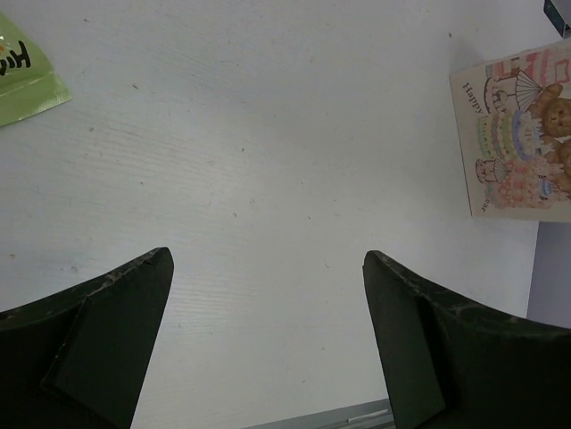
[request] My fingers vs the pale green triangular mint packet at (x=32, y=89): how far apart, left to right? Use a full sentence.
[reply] Relative to the jaws, the side-to-side position of the pale green triangular mint packet at (x=32, y=89) is 14.3 centimetres to the left.
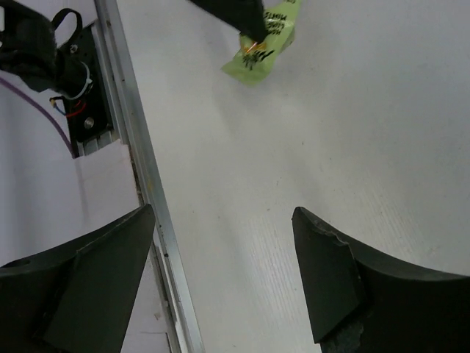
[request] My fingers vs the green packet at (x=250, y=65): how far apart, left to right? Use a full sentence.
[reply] Relative to the jaws, the side-to-side position of the green packet at (x=250, y=65) is 1.9 centimetres to the right.
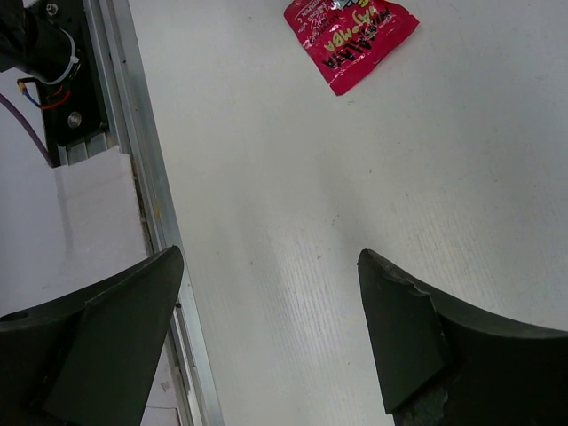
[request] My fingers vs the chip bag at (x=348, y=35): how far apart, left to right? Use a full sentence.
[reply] Relative to the jaws, the side-to-side position of the chip bag at (x=348, y=35) is 6.3 centimetres to the right.
